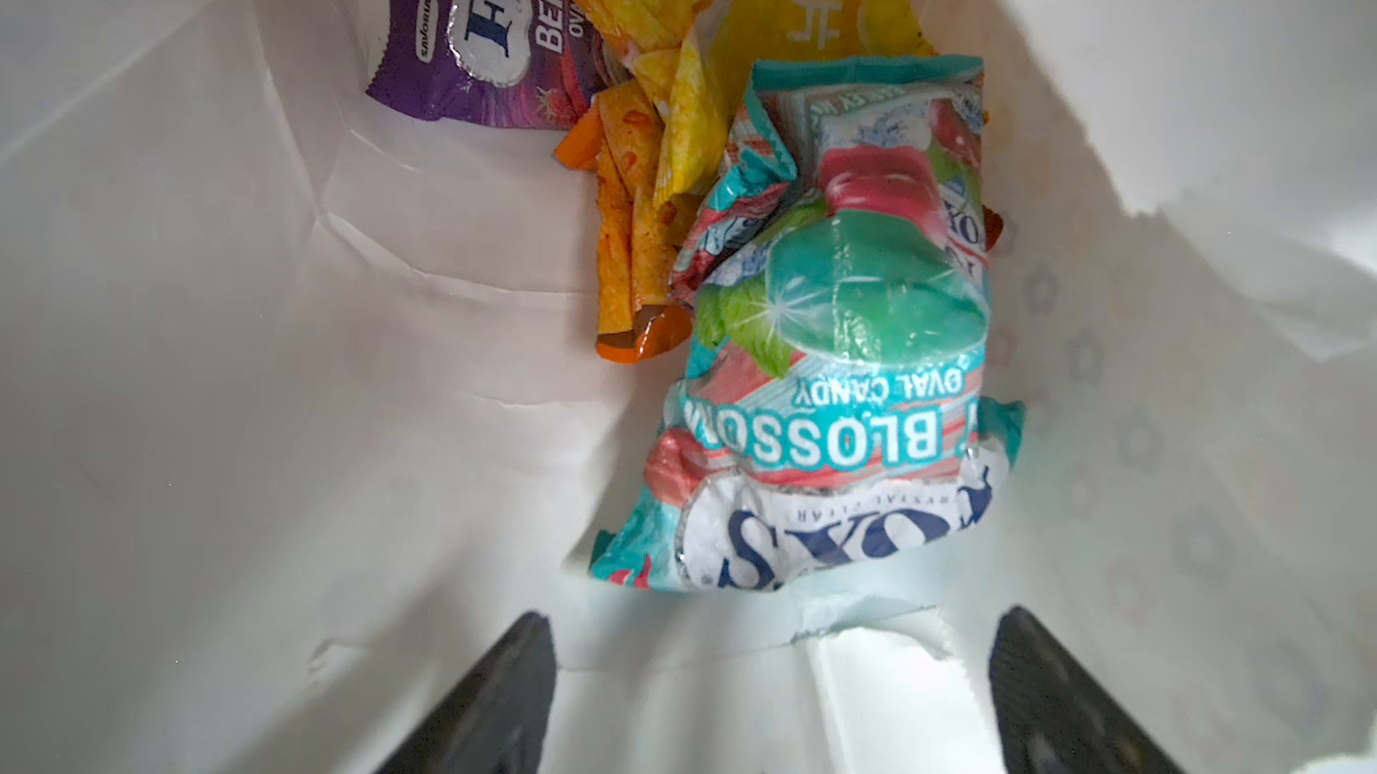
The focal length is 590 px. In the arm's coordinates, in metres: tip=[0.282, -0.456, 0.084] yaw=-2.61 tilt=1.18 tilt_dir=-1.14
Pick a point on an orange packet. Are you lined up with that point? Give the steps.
Orange packet: pixel (619, 223)
Where the gripper would land if lowered straight down: (699, 710)
Offset right in the picture ≈ -0.039 m
Offset up in the picture ≈ 0.123 m
Picture right, in the arm's axes = (cos(yaw), sin(yaw)) = (cos(-2.61), sin(-2.61)) = (-0.862, -0.507)
Picture up, in the arm's axes = (-sin(yaw), cos(yaw)) = (0.507, -0.862)
Move = offset right * picture right + offset up * picture up = -0.039 * (-0.862, -0.507) + 0.123 * (0.507, -0.862) = (0.096, -0.086) m
New position = tip + move = (0.282, -0.456) + (0.096, -0.086) = (0.378, -0.542) m
Length of the move = sqrt(0.096^2 + (-0.086)^2) = 0.129 m
Lined up (within 0.02 m)? 0.129 >= 0.02, so no
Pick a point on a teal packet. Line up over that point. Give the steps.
Teal packet: pixel (841, 352)
Where the gripper would land if lowered straight down: (699, 710)
Offset right in the picture ≈ 0.014 m
Offset up in the picture ≈ 0.048 m
Picture right, in the arm's axes = (cos(yaw), sin(yaw)) = (cos(-2.61), sin(-2.61)) = (-0.862, -0.507)
Picture up, in the arm's axes = (-sin(yaw), cos(yaw)) = (0.507, -0.862)
Move = offset right * picture right + offset up * picture up = 0.014 * (-0.862, -0.507) + 0.048 * (0.507, -0.862) = (0.012, -0.048) m
New position = tip + move = (0.282, -0.456) + (0.012, -0.048) = (0.294, -0.504) m
Length of the move = sqrt(0.012^2 + (-0.048)^2) = 0.049 m
Lined up already (within 0.02 m)? 0.049 >= 0.02, so no
